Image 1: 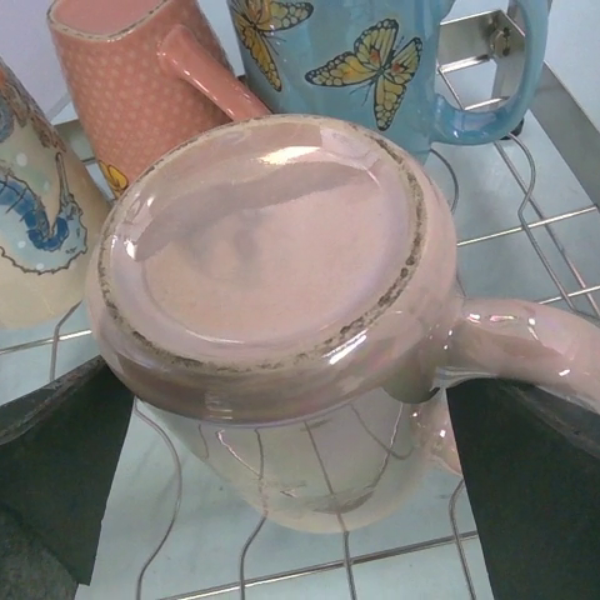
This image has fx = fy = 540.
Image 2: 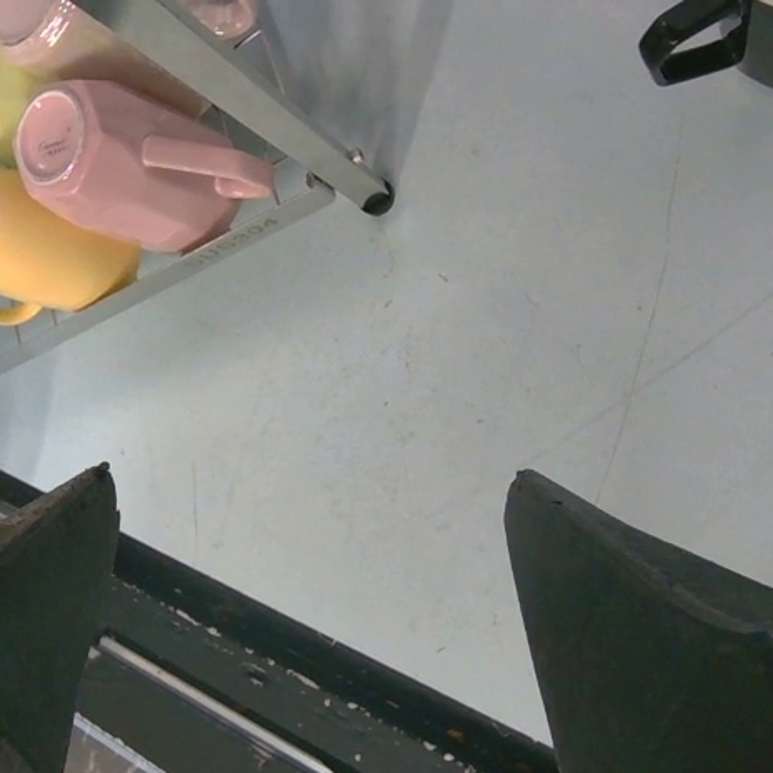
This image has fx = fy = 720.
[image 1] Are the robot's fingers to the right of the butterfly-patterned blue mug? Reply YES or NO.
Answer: NO.
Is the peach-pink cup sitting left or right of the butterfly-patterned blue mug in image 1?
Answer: Left.
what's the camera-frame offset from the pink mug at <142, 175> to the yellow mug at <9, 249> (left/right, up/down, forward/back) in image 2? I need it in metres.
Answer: 0.080 metres to the left, 0.032 metres down, 0.027 metres forward.
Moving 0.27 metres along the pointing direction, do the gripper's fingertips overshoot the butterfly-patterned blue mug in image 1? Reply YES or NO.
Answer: YES.
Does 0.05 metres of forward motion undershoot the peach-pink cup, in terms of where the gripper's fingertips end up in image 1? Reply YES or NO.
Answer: YES.
